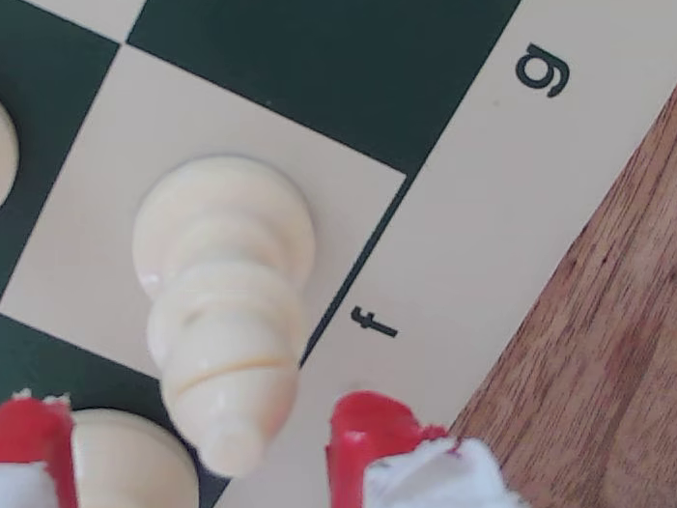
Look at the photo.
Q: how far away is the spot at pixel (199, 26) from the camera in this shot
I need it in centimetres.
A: 12.8 centimetres.
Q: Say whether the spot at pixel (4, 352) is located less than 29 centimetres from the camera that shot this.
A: Yep.
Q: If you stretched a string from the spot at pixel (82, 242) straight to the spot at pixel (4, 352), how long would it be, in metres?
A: 0.018 metres.
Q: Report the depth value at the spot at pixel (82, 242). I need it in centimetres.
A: 13.8 centimetres.
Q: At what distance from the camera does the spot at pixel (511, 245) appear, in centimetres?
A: 14.5 centimetres.
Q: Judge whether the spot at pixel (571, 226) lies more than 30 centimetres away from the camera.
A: Nope.
